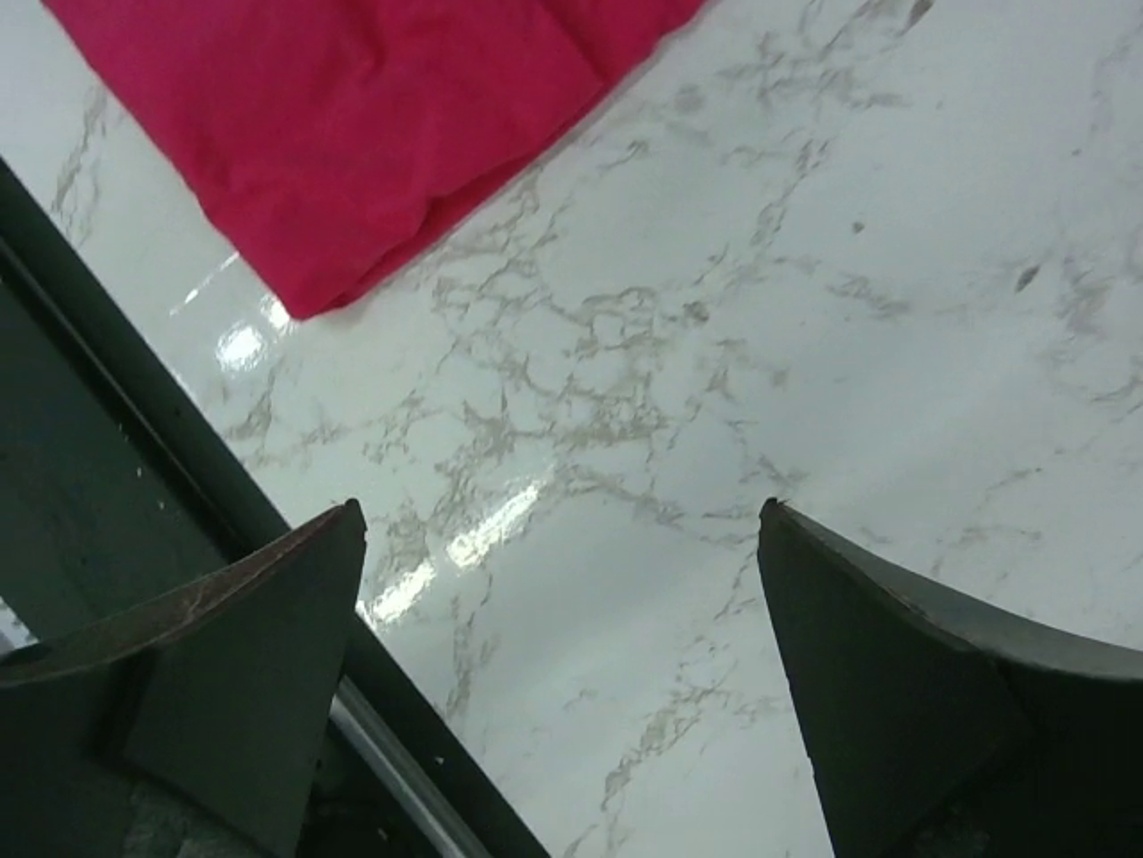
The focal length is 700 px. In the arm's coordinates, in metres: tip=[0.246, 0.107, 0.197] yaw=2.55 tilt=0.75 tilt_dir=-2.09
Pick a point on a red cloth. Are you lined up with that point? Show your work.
Red cloth: at (334, 133)
Where the gripper would land if lowered vertically: (587, 426)
Error right in the image ≈ -0.113 m
Error up in the image ≈ 0.135 m
Image right, in the arm's axes = (cos(yaw), sin(yaw)) = (cos(2.55), sin(2.55)) = (-0.830, 0.558)
Image up, in the arm's axes = (-sin(yaw), cos(yaw)) = (-0.558, -0.830)
Move = error right · image right + error up · image up = -0.113 · (-0.830, 0.558) + 0.135 · (-0.558, -0.830) = (0.018, -0.175) m
Target = tip + move = (0.246, 0.107) + (0.018, -0.175) = (0.264, -0.068) m
Distance to move = √(0.018² + (-0.175)²) = 0.176 m
Lined up (within 0.02 m)? 0.176 ≥ 0.02, so no
